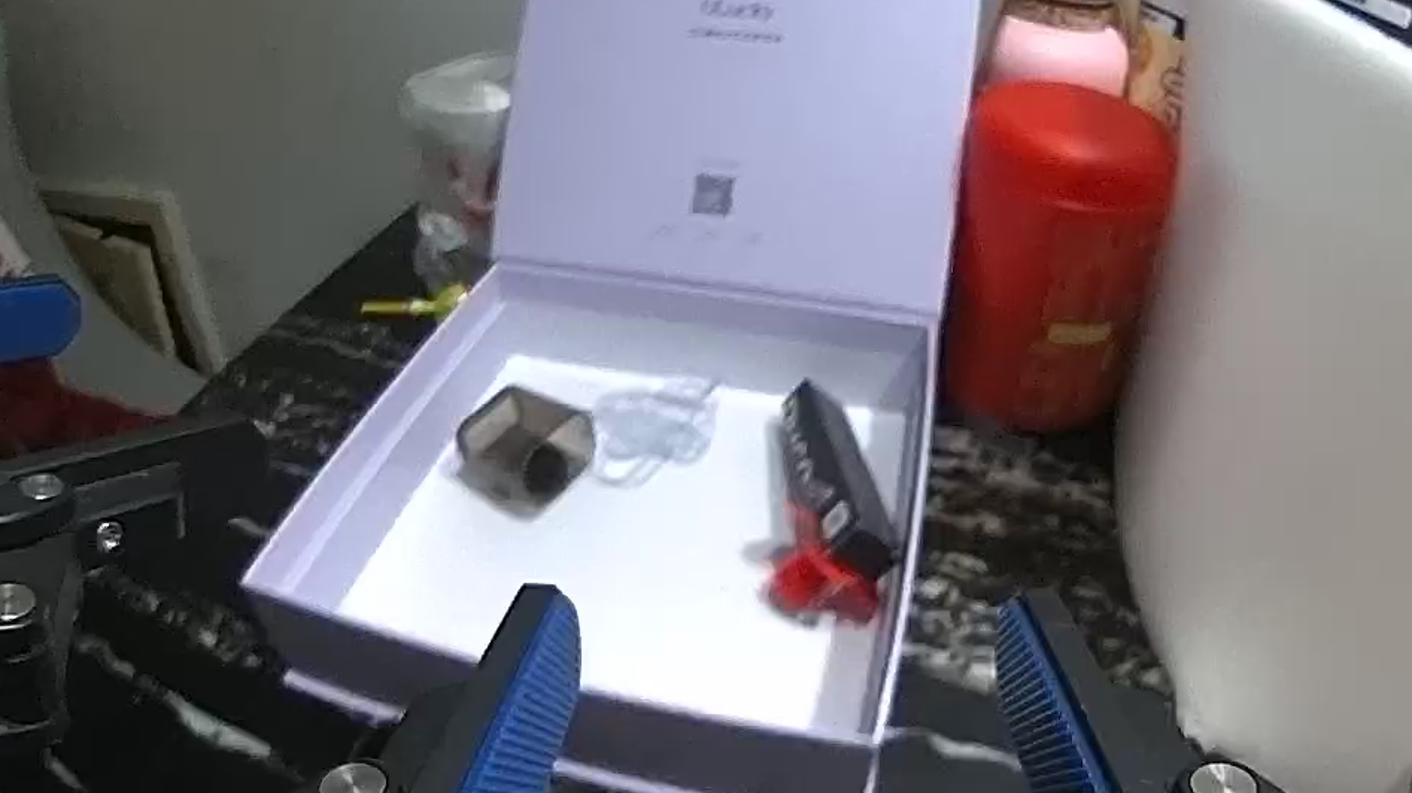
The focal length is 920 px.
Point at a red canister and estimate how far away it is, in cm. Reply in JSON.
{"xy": [1068, 173], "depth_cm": 36.7}
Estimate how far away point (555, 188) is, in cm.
43.8
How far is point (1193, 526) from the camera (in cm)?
32.3
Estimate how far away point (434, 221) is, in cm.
47.9
